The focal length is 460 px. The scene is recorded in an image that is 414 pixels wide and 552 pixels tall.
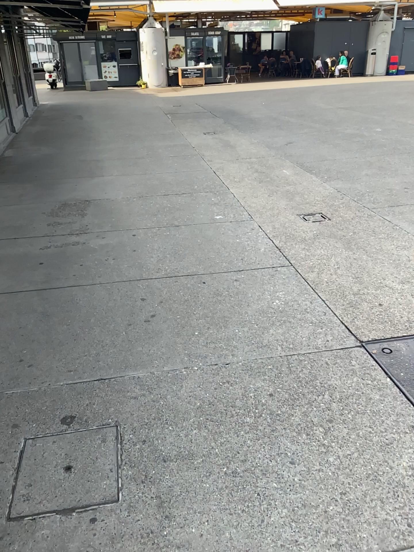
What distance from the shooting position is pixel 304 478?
1808 mm

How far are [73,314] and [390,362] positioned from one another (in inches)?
76.3

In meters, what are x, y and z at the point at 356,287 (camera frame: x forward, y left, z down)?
(3.31, -1.08, 0.12)

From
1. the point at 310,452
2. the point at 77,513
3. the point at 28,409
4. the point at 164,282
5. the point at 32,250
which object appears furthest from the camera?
the point at 32,250

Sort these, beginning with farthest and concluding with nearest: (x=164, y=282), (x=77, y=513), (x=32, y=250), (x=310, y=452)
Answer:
(x=32, y=250) > (x=164, y=282) > (x=310, y=452) > (x=77, y=513)

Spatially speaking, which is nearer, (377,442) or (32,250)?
(377,442)

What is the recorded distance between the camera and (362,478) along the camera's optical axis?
1.80 metres

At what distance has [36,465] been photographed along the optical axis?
1.89m

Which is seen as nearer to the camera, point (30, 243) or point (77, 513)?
point (77, 513)

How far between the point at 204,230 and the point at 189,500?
2937 millimetres

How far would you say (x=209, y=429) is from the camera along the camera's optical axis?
206 cm

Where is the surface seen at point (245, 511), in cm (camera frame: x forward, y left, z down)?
(168, -15, 88)

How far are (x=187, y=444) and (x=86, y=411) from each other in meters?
0.53

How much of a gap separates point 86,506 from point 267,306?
172 cm

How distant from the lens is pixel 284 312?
2.99m

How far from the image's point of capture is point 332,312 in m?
2.97

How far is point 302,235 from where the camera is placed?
4258 mm

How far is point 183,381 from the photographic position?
2.37 meters

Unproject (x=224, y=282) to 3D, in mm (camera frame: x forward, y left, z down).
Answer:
(3402, -134, 93)

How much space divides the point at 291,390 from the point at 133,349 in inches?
36.2

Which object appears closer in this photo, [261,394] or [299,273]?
[261,394]

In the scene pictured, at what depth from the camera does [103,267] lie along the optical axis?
3676 mm

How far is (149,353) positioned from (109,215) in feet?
8.43
